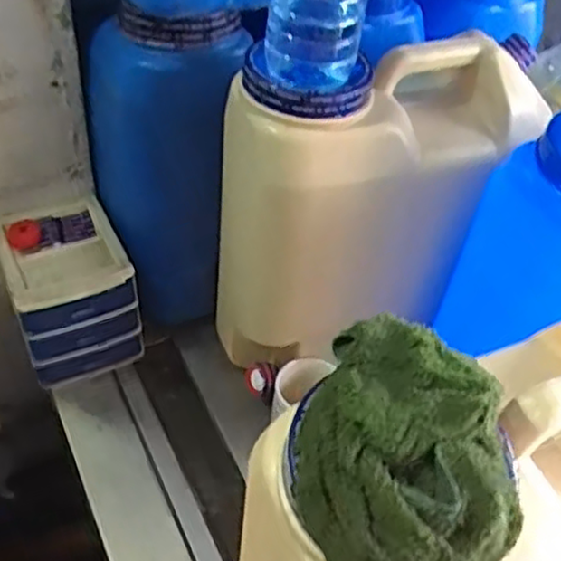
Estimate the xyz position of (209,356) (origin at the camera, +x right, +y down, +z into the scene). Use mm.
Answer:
(-93, 99, 929)

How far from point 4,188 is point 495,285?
60.7cm

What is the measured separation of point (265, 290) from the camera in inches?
30.60

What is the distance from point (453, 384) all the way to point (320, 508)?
0.097 metres

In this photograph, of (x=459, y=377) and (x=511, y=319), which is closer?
(x=459, y=377)

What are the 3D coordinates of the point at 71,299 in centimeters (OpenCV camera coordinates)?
(-23.9, 2.2, 81.1)

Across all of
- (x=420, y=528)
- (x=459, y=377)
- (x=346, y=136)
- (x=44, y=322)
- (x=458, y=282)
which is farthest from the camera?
(x=44, y=322)

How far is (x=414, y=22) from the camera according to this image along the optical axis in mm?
846

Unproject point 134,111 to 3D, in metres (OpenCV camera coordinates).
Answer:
(-0.164, -0.190, 0.794)

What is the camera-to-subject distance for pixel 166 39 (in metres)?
0.709

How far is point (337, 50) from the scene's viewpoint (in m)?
0.596

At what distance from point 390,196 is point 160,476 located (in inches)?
17.27

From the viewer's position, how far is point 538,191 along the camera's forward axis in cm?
64.1

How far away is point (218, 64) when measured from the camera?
0.720 metres

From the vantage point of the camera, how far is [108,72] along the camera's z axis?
780mm

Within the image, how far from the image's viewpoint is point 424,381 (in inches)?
14.53

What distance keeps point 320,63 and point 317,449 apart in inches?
15.11

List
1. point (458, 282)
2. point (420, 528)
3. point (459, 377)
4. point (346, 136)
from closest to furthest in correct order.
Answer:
1. point (420, 528)
2. point (459, 377)
3. point (346, 136)
4. point (458, 282)

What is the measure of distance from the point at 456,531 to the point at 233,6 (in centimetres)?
53.6

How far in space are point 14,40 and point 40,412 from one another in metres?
0.573

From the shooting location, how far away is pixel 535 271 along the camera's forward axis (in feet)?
2.175

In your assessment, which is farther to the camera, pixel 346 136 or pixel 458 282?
pixel 458 282

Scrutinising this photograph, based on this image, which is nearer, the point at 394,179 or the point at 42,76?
the point at 394,179
